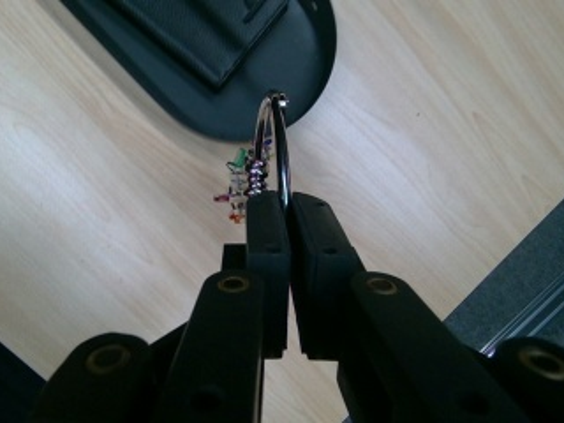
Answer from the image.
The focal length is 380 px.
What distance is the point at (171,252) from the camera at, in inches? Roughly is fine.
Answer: That's 12 inches.
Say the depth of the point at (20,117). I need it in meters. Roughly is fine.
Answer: Around 0.28 meters.
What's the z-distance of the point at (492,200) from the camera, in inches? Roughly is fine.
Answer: Somewhere near 14 inches.
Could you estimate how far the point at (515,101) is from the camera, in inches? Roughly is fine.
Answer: 14 inches.
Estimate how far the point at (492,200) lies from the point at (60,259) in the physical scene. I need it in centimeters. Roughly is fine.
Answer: About 38 centimeters, straight-line.
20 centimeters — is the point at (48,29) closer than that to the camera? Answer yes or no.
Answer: no
